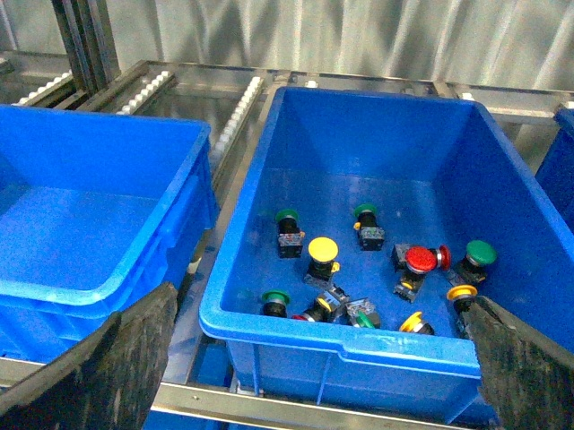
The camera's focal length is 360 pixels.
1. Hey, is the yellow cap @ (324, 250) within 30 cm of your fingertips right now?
no
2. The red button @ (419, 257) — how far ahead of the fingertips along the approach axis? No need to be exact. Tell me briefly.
Roughly 33 cm ahead of the tips.
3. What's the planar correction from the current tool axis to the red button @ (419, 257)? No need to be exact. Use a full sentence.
It's 18 cm right and 23 cm down in the gripper's frame.
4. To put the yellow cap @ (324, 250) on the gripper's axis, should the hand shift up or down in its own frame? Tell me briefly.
It's down in the gripper's frame.
